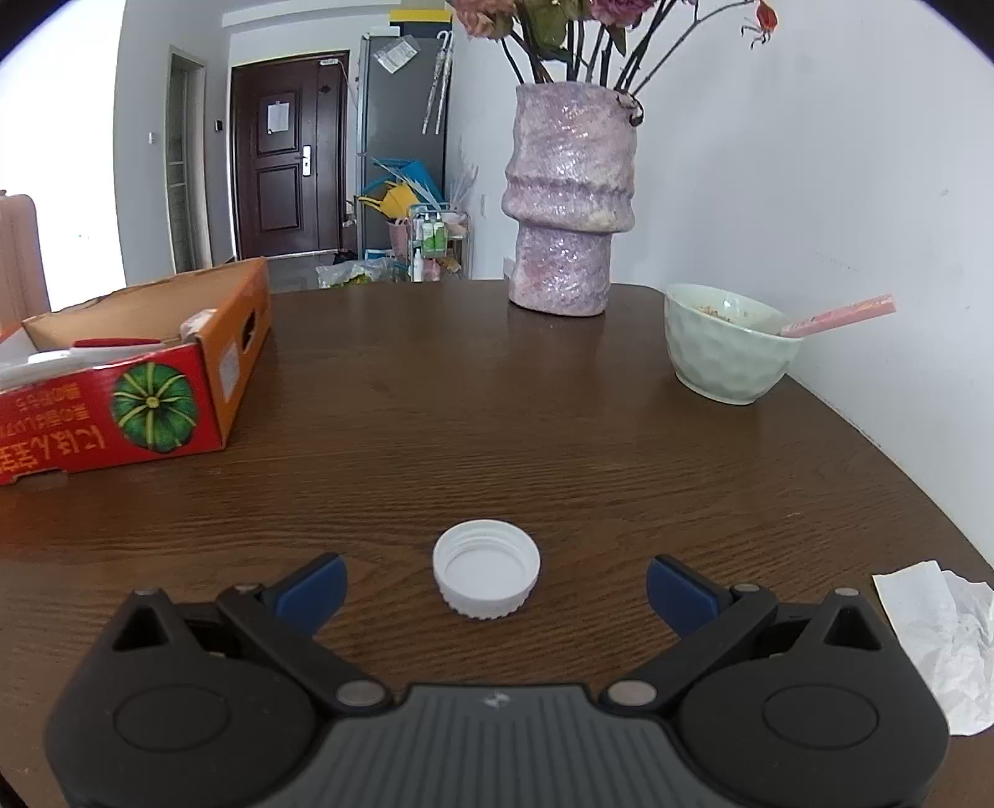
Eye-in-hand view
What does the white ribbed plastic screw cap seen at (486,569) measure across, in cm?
~4.0 cm
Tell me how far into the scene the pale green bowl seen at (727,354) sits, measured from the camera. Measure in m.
~0.293 m
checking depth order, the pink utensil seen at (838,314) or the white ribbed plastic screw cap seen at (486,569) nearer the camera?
the white ribbed plastic screw cap
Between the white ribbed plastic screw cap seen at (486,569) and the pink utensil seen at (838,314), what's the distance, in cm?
~28.9 cm
